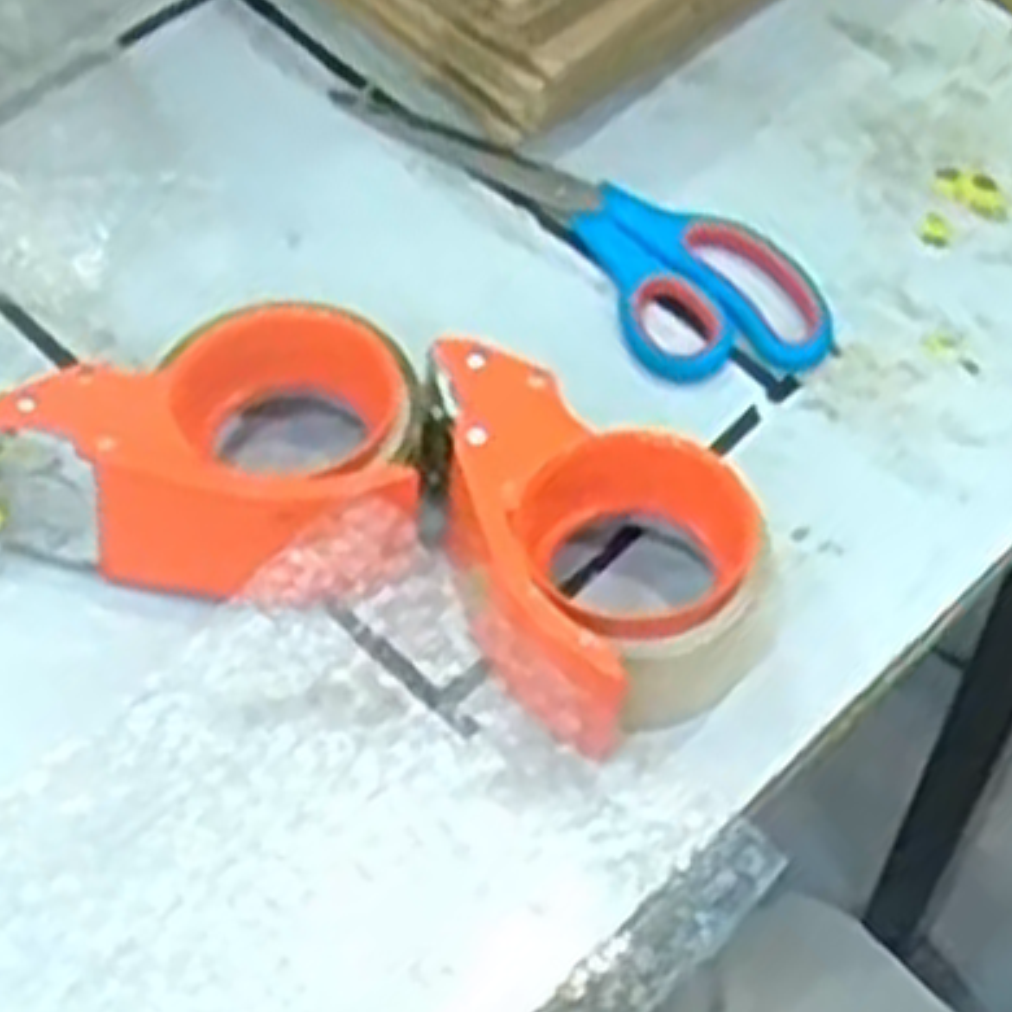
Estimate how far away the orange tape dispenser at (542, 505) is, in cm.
66.7
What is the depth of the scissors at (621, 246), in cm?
79.8
